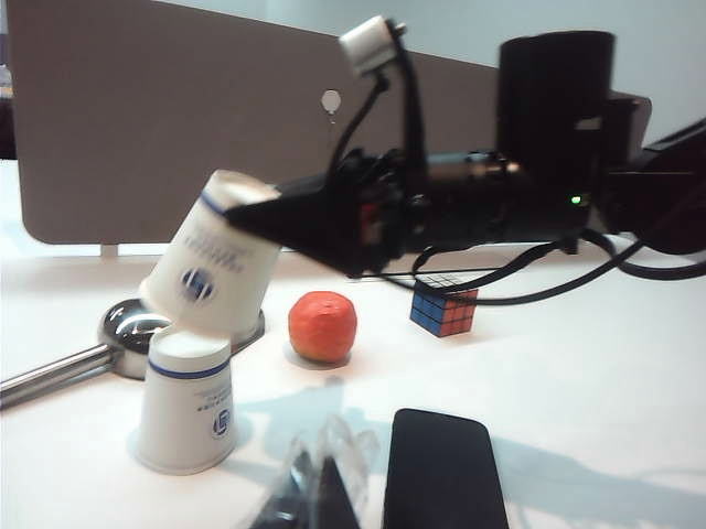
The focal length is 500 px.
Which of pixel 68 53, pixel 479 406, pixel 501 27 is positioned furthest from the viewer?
pixel 501 27

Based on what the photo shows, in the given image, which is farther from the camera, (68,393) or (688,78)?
(688,78)

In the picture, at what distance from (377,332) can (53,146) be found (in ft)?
1.539

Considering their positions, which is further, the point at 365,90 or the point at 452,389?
the point at 365,90

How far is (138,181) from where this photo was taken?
0.695 m

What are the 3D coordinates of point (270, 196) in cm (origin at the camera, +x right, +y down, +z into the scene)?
(-5.2, -3.9, 28.4)

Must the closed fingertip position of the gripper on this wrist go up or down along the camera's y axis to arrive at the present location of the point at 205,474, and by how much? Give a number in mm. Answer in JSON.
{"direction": "down", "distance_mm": 108}

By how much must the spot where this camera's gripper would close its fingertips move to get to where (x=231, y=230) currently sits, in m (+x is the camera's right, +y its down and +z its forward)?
(-0.065, -0.058, 0.188)

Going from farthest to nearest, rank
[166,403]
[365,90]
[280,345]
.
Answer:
[365,90] > [280,345] > [166,403]

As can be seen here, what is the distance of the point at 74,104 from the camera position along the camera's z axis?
0.625 m

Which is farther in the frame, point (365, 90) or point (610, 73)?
point (365, 90)

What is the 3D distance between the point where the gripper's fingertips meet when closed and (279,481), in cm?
28.8

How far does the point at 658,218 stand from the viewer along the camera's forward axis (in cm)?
25.7

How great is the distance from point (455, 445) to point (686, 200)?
24.7cm

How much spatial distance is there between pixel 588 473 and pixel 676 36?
4.296ft

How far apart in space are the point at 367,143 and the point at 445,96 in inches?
6.41

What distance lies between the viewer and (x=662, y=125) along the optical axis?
4.371 feet

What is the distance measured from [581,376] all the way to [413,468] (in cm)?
28.3

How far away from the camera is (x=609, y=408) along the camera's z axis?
502 millimetres

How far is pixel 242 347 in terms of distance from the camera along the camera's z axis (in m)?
0.523

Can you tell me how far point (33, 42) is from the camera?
0.582 meters

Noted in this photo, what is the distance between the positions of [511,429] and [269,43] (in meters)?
0.587

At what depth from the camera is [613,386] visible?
0.546 meters

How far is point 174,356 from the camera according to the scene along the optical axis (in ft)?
1.066

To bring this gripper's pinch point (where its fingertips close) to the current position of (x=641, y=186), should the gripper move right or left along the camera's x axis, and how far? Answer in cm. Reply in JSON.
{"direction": "right", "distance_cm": 15.1}

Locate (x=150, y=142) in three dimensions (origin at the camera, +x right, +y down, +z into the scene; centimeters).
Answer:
(-28.8, -16.8, 68.3)

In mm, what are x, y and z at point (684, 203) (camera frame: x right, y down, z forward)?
(161, -31, 251)
